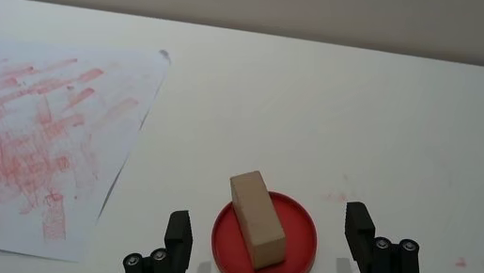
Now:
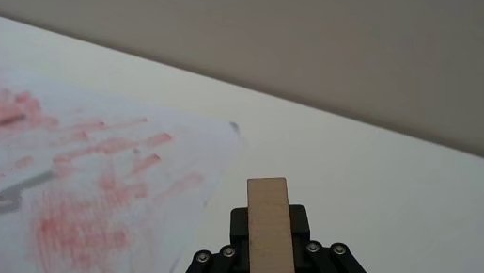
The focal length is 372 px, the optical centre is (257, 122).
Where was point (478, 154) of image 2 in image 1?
[393, 50]
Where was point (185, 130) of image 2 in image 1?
[116, 64]
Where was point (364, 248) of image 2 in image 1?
[291, 137]
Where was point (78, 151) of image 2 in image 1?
[10, 95]
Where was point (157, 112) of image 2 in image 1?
[86, 52]
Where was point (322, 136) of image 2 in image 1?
[249, 52]
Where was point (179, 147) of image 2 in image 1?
[111, 79]
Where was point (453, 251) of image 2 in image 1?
[369, 128]
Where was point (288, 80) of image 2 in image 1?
[213, 6]
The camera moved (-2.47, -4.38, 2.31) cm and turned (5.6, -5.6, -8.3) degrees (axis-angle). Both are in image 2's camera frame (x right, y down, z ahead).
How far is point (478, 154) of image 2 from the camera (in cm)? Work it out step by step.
In image 1: (393, 50)
Lens distortion: small
With the camera's turn undone = (393, 50) rotated by (-5.6, 5.6, 8.3) degrees = (441, 108)
Parallax in y = 108 - 154 = -46 px
Pixels from centre = 108 - 122 = -14 px
Depth = (focal length · move down - pixels from centre · move ahead) / parallax = (372 · (-4.38) - (-14) · 2.31) / (-46) = (-1629.36 - (-32.34)) / (-46) = -1597.02 / (-46) = 34.7 cm
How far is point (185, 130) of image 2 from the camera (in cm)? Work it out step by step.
In image 1: (116, 64)
Lens distortion: small
With the camera's turn undone = (116, 64) rotated by (-5.6, 5.6, 8.3) degrees = (164, 86)
Parallax in y = 86 - 130 = -44 px
Pixels from centre = 86 - 122 = -36 px
Depth = (focal length · move down - pixels from centre · move ahead) / parallax = (372 · (-4.38) - (-36) · 2.31) / (-44) = (-1629.36 - (-83.16)) / (-44) = -1546.2 / (-44) = 35.1 cm
